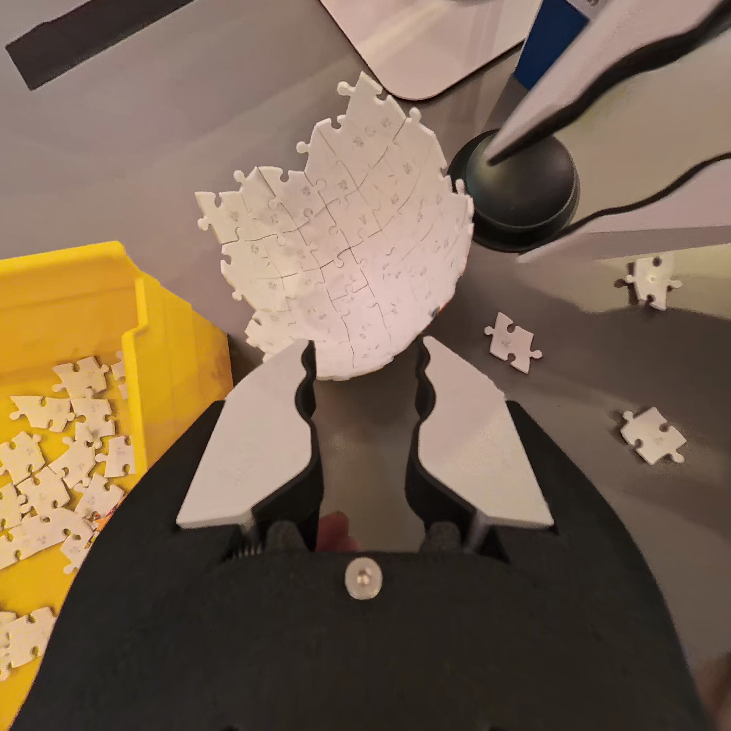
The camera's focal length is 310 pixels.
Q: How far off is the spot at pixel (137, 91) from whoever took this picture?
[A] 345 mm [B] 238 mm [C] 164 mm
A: B
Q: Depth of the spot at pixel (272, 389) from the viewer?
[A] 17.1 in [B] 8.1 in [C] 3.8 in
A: C
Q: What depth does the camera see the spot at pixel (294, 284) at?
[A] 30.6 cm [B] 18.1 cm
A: B
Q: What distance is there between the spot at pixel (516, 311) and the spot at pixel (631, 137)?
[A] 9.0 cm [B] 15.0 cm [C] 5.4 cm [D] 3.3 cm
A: B
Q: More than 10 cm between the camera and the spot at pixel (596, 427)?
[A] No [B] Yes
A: B
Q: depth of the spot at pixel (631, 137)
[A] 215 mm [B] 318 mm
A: A
